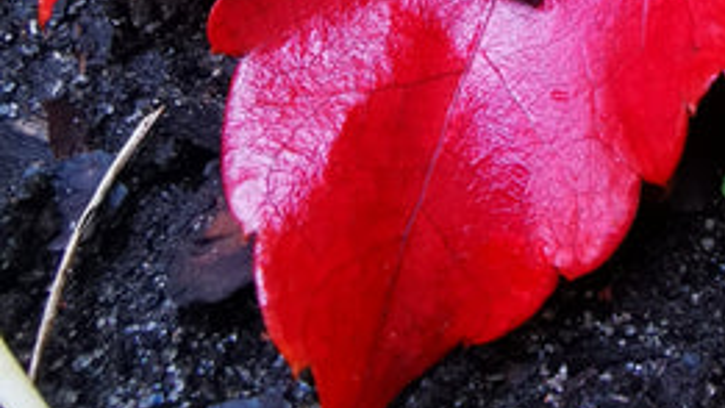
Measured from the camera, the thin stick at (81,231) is 21 cm away.
